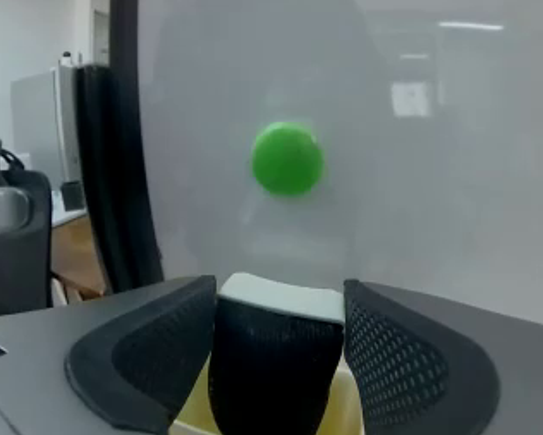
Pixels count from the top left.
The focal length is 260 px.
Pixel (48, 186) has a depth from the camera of 70 centimetres.
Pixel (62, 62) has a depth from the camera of 157 centimetres.
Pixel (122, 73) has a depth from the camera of 11 centimetres.
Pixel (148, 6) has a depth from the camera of 10 centimetres.
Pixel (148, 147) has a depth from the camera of 13 centimetres.
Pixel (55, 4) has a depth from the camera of 167 centimetres.
